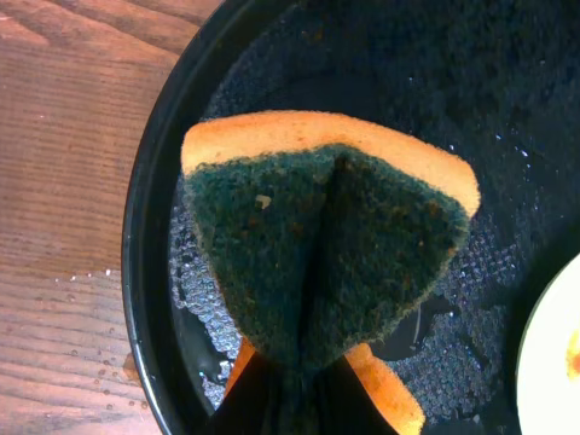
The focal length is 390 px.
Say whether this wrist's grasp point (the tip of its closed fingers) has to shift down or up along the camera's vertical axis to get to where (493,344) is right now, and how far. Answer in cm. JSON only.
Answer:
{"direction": "down", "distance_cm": 3.5}

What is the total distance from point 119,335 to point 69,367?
3.0 cm

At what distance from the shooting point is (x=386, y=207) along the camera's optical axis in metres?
0.068

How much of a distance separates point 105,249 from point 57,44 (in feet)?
0.343

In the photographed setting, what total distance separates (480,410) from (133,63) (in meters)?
0.257

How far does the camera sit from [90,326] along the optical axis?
0.198 m

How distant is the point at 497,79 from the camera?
0.205m

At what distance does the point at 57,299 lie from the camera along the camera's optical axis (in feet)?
0.647

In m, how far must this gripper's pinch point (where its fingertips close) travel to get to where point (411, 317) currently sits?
0.128

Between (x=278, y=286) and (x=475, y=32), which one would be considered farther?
(x=475, y=32)

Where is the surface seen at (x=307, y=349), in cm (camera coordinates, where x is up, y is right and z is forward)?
(-2.5, 0.3, 7.4)

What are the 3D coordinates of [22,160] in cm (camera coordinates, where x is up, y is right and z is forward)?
(2.8, -13.2, 19.5)

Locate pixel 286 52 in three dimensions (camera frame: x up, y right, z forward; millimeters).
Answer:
(83, -1, 197)

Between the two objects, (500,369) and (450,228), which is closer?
(450,228)

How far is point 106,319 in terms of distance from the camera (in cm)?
19.9

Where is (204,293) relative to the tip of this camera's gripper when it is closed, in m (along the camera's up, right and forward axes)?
(-0.004, -0.043, 0.101)

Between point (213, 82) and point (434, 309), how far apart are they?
16.2cm

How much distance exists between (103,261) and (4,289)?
50mm

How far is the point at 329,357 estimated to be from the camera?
2.90 inches

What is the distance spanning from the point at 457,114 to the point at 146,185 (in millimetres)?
161

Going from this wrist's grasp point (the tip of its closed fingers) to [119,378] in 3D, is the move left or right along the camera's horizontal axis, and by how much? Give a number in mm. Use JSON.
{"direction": "left", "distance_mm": 88}

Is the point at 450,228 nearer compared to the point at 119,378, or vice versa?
the point at 450,228

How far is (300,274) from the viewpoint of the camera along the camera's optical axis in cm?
7.4

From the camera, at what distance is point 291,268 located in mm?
73

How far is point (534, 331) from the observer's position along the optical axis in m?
0.189
